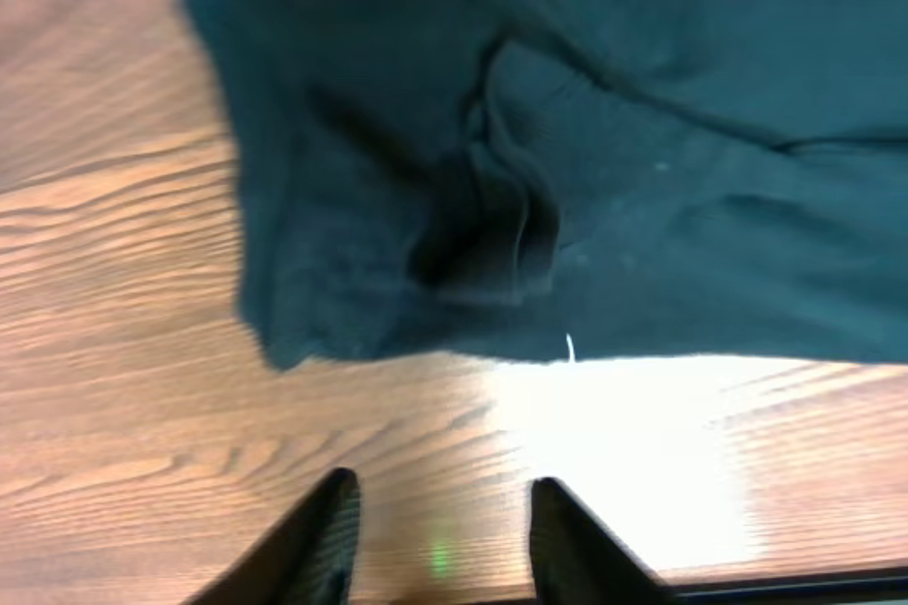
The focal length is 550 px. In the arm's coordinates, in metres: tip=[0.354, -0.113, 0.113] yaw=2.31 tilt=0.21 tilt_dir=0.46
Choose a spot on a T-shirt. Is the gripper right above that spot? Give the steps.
T-shirt: at (644, 177)
Spot straight below the gripper: (467, 178)
Offset right in the image ≈ 0.064 m
Offset up in the image ≈ 0.003 m
Image right, in the arm's axes = (cos(yaw), sin(yaw)) = (cos(2.31), sin(2.31)) = (-0.674, 0.739)
Image up, in the arm's axes = (-sin(yaw), cos(yaw)) = (-0.739, -0.674)
Move = offset right × image right + offset up × image up = 0.064 × (-0.674, 0.739) + 0.003 × (-0.739, -0.674) = (-0.045, 0.045) m
New position = tip + move = (0.354, -0.113) + (-0.045, 0.045) = (0.309, -0.068) m
Length of the move = √((-0.045)² + 0.045²) = 0.064 m
Lined up (within 0.02 m)? 0.064 ≥ 0.02, so no
